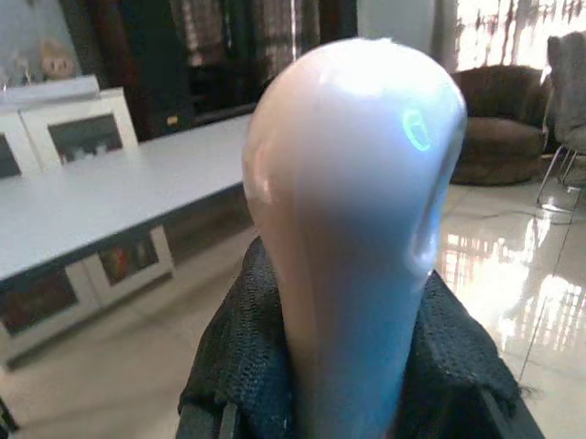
[request] Distance of the broom handle seen at [352, 165] from the lens (metres)? Just the number.
[reply] 0.052
[request] Find the depth of the spot at pixel [430, 356]. In metres, please. Just the number.
[reply] 0.060
[request] Give me the difference in range between the spot at pixel [209, 199] and the spot at pixel [421, 369], the first being farther. In metres, please. Just the number.
[reply] 0.610
[request] Please determine how far apart the broom handle seen at [352, 165] and the spot at pixel [209, 199] are. In metres, please. Just the number.
[reply] 0.642
[request] Measure the straight-line distance from the spot at pixel [430, 356] to the spot at pixel [37, 156]. In metres, please. Just the number.
[reply] 1.393
[request] how far between the spot at pixel [565, 358] and the spot at pixel [421, 369]
In metres, please. Just the number.
[reply] 1.265
